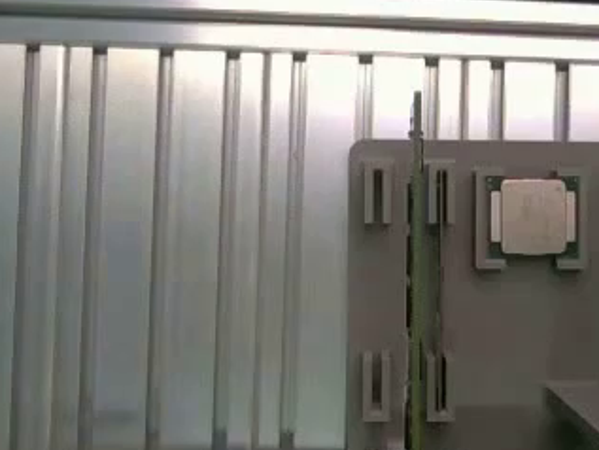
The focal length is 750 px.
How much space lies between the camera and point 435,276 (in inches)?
16.90

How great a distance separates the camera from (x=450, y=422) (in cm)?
42.8

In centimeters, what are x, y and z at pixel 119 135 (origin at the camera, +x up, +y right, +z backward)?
(5.4, -10.5, -45.2)

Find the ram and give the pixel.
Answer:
(416, 305)

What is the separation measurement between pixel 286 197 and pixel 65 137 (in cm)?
13.6

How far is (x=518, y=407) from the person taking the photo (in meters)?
0.427

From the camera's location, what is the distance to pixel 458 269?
42.9cm

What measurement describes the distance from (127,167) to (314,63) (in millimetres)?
127

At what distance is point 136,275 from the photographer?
1.480 feet

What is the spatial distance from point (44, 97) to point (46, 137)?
0.024 meters

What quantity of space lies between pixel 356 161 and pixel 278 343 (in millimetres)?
116

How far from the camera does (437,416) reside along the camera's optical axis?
0.410 metres

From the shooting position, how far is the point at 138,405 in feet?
1.480

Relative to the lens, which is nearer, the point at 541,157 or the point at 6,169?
the point at 541,157

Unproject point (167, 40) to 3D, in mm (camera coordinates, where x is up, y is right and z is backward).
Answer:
(110, -78, -451)

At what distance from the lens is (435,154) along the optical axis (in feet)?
1.420
